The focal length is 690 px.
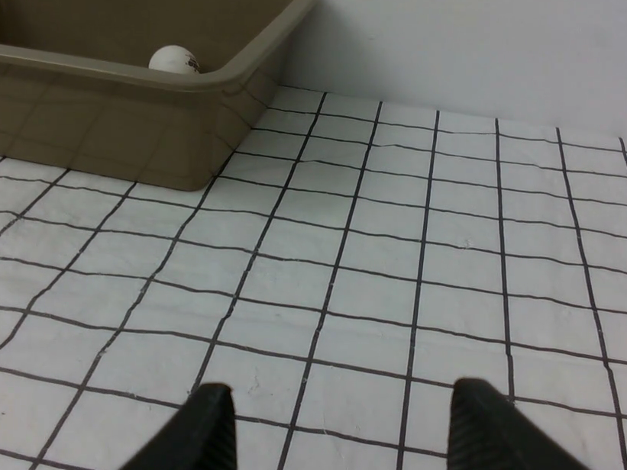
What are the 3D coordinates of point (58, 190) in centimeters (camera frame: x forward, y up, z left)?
(44.6, 2.8, 16.3)

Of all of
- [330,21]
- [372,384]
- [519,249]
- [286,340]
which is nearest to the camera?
[372,384]

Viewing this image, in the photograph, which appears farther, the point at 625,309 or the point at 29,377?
the point at 625,309

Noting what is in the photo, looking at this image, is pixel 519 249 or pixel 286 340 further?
pixel 519 249

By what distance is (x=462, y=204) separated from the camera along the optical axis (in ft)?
1.52

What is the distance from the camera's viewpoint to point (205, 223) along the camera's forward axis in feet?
1.40

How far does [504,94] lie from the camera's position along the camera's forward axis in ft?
1.84

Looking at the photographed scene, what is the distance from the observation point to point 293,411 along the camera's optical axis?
1.008 feet

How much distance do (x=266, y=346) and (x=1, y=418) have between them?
4.72 inches

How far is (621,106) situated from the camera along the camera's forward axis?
1.785ft

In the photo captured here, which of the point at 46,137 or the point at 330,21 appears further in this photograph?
the point at 330,21

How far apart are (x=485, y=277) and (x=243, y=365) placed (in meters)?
0.15

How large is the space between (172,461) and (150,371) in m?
0.24

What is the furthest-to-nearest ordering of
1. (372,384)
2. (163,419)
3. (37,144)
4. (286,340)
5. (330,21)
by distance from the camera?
(330,21) → (37,144) → (286,340) → (372,384) → (163,419)

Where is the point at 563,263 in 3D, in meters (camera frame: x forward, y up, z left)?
(0.412, -0.017, -0.149)

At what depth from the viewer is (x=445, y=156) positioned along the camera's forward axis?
515 mm

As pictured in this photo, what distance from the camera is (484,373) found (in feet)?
1.09

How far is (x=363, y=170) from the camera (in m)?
0.49

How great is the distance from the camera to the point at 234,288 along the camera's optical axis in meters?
0.38

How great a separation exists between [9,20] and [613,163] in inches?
20.11

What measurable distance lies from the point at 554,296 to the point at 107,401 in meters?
0.24

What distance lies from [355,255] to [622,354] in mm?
152

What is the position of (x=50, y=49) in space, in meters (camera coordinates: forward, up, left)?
(0.616, 0.162, 0.230)
